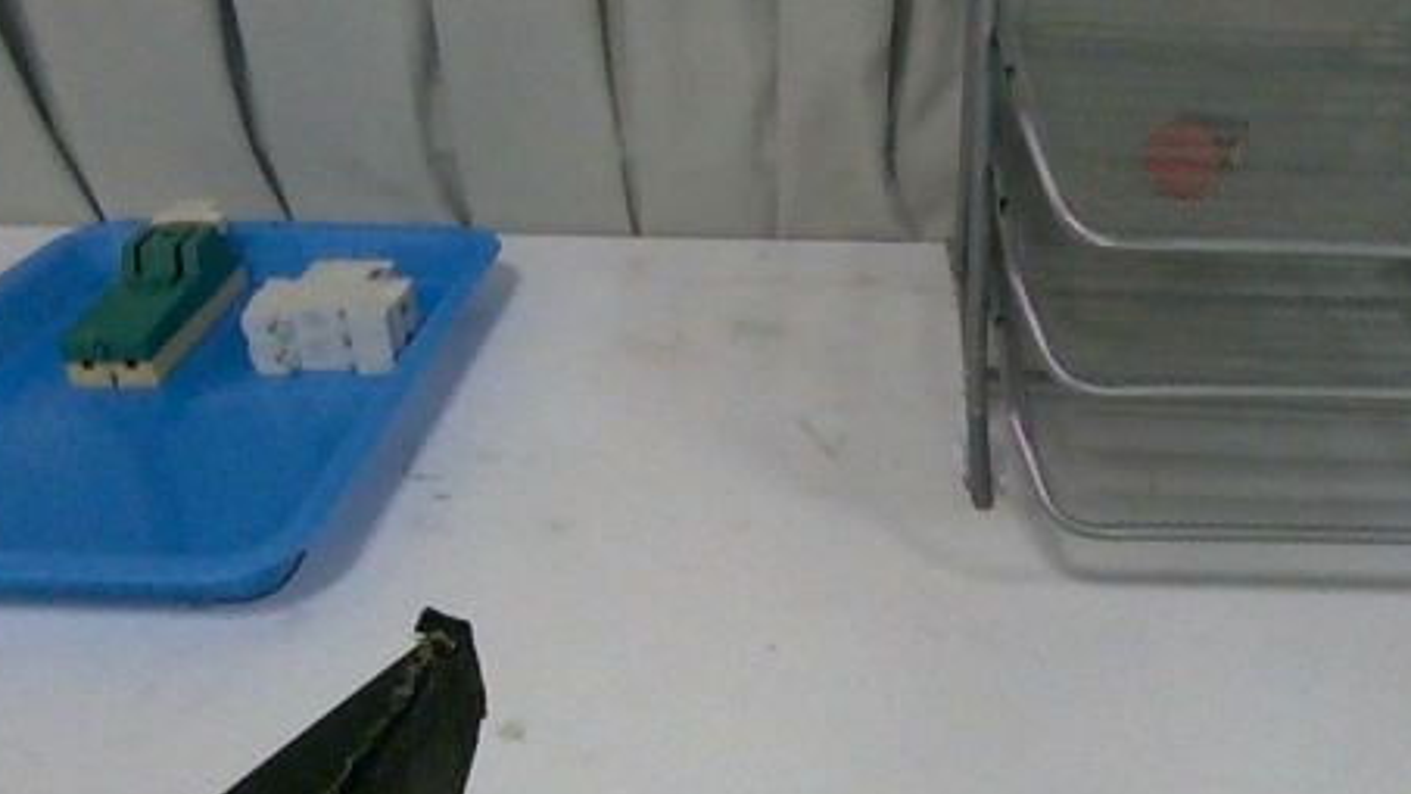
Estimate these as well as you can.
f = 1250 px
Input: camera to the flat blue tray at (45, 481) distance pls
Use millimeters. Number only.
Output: 560
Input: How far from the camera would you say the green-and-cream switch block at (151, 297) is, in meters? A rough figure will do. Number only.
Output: 0.64
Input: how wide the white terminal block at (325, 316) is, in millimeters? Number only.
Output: 84
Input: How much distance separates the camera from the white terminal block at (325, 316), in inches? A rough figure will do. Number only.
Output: 24
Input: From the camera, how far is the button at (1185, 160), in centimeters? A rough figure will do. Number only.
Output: 67
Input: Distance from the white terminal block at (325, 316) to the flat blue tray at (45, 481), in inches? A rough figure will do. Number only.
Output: 6
